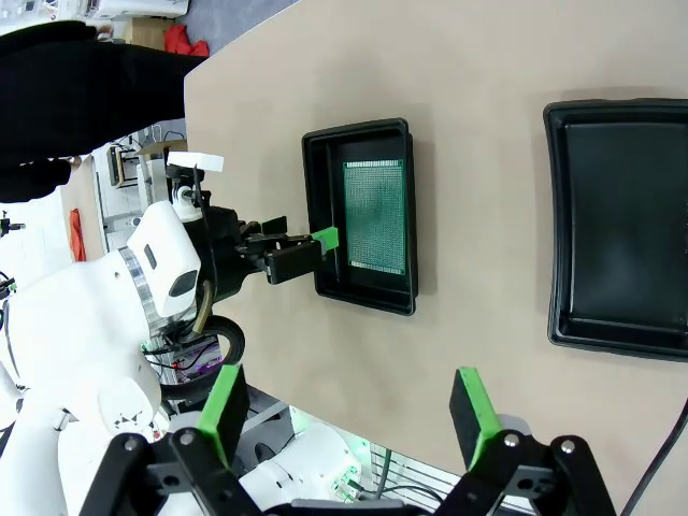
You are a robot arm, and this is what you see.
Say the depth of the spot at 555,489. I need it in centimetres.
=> Roughly 7.9 cm.
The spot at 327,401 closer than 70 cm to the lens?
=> yes
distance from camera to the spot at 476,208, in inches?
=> The spot at 476,208 sits about 13.0 in away.
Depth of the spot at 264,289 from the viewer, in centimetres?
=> The camera is 58.0 cm from the spot at 264,289.
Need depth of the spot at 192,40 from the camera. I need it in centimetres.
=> Looks like 203.4 cm.
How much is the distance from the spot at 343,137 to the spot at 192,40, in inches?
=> Close to 91.9 in.
